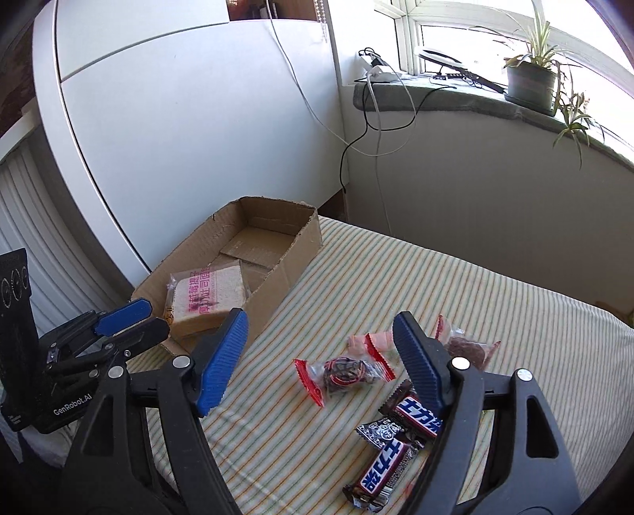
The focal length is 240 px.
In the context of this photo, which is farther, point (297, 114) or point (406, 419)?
point (297, 114)

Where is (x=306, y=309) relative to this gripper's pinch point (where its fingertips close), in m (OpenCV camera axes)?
(-0.017, 0.035, 0.159)

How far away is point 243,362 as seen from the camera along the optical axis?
0.242 m

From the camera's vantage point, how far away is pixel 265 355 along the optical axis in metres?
0.248

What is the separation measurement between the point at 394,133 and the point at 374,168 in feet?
0.410

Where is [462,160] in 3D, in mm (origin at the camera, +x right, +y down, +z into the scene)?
(340, -214, 478)

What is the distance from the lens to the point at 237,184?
44.7 cm

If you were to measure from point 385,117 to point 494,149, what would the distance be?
28.0 cm

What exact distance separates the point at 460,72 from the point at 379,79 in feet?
1.586

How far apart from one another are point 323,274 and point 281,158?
0.317 meters

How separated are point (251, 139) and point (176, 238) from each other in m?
0.236

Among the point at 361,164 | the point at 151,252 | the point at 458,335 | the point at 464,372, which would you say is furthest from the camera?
the point at 361,164

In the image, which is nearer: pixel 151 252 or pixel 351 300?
pixel 351 300

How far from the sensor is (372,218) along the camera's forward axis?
2.503 ft

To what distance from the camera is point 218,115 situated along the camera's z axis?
35.5 cm

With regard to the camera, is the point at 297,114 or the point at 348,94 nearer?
the point at 297,114

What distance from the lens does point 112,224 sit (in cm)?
26.3

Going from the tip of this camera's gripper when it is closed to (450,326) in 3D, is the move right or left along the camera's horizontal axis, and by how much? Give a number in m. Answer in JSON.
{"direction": "right", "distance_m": 0.127}

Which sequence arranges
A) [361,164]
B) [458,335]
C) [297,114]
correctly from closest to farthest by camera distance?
1. [458,335]
2. [297,114]
3. [361,164]

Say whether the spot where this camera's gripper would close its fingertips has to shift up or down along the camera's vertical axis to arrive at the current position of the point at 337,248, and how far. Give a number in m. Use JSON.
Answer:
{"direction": "up", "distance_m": 0.040}

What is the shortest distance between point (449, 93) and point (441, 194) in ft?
0.862

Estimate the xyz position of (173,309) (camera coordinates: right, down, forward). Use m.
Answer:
(-0.176, 0.072, 0.252)

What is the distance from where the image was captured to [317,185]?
2.131ft

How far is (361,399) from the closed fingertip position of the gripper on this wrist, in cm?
13.3

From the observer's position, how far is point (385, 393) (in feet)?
0.653

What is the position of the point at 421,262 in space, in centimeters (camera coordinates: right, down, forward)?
(14.0, 1.7, 31.2)

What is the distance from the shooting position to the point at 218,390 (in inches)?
2.81
